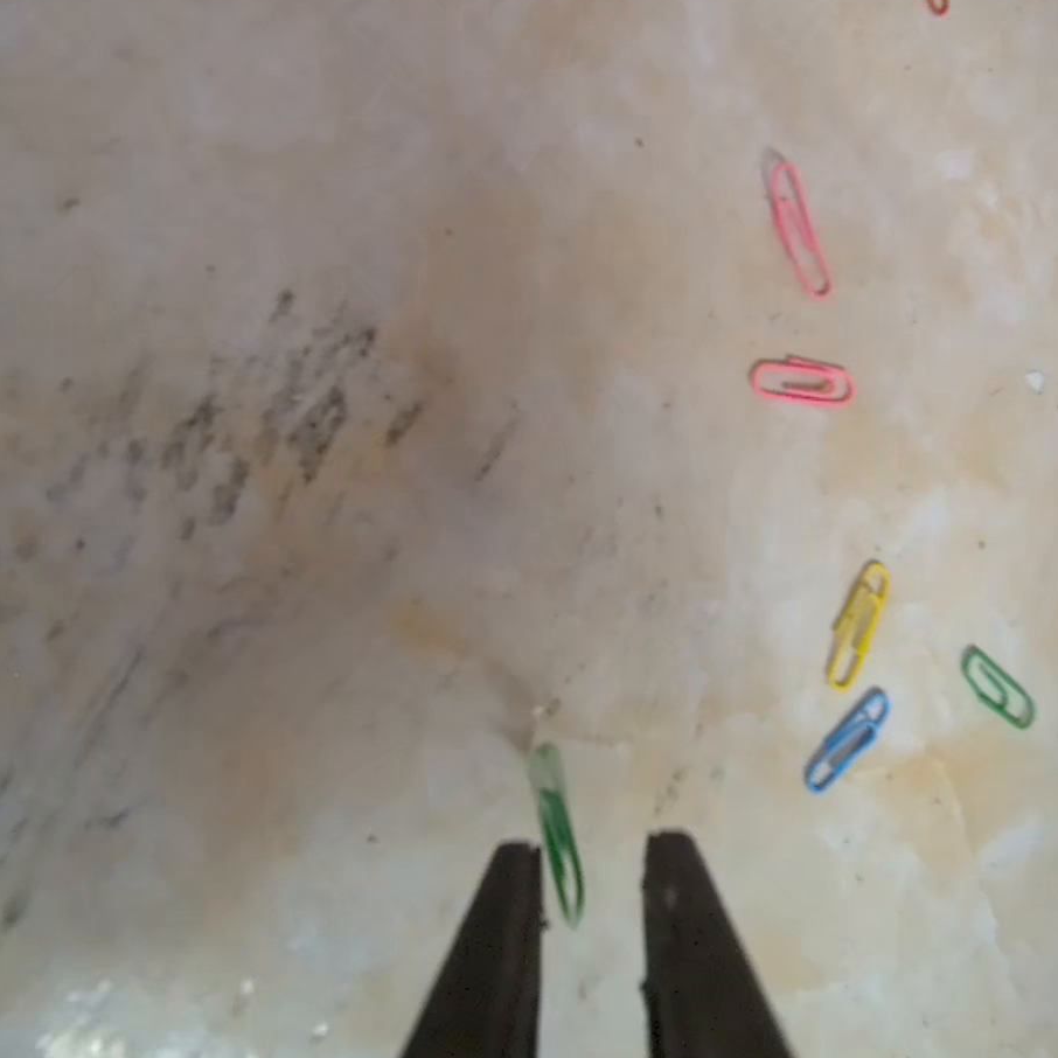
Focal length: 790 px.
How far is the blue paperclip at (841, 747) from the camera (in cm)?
17.9
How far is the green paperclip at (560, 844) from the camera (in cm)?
13.9
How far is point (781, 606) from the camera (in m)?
0.167
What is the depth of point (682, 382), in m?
0.157
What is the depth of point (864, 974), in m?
0.173
